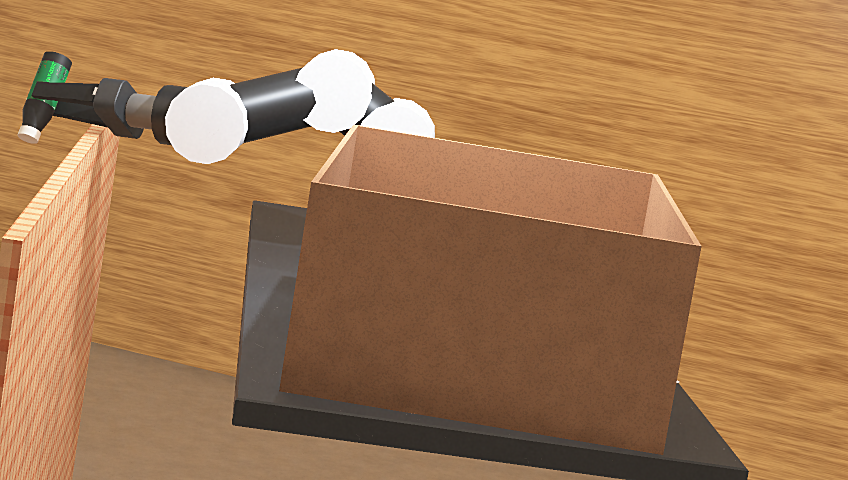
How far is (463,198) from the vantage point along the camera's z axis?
269.6 cm

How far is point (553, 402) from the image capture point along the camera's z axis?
2.13 m

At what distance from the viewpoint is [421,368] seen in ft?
6.97

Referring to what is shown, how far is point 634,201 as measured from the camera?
268.8cm

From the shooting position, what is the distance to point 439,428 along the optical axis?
209.9cm

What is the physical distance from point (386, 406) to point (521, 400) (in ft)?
0.46

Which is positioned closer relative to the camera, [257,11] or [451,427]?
[451,427]

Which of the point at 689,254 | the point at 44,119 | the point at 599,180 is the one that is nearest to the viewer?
the point at 689,254

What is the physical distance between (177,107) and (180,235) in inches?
113.48

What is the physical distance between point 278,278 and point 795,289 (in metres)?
2.60

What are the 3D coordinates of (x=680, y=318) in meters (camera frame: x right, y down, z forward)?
(0.261, 0.080, 2.108)

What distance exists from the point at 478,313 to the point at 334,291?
5.85 inches

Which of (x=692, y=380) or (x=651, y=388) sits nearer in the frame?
(x=651, y=388)

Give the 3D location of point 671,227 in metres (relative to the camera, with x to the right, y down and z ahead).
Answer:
(0.280, -0.014, 2.350)

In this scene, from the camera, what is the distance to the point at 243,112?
9.161 feet

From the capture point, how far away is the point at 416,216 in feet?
6.90

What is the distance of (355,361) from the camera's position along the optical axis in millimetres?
2127
